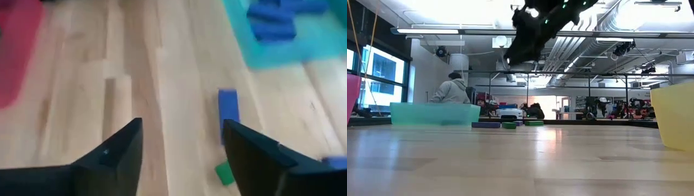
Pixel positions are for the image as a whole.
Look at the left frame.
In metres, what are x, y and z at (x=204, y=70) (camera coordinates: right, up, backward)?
(0.049, 0.044, -0.325)

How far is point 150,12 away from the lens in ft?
1.293

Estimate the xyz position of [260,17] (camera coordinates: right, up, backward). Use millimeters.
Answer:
(149, 139, -350)

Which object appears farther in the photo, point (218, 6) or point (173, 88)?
point (218, 6)

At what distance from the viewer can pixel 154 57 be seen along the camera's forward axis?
34.5 centimetres

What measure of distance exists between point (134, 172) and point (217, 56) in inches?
11.19

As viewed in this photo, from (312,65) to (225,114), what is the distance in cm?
16.4

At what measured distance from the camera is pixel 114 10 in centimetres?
40.5

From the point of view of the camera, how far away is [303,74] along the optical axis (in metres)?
0.307

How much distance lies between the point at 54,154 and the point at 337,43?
0.419m

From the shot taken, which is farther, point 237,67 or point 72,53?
point 72,53

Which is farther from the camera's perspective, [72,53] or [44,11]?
[44,11]

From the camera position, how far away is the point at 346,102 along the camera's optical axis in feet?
0.930

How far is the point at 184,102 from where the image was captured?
303mm

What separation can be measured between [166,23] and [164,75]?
0.114 metres

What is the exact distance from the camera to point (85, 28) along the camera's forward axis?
0.389 meters

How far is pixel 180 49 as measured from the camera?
34.7cm
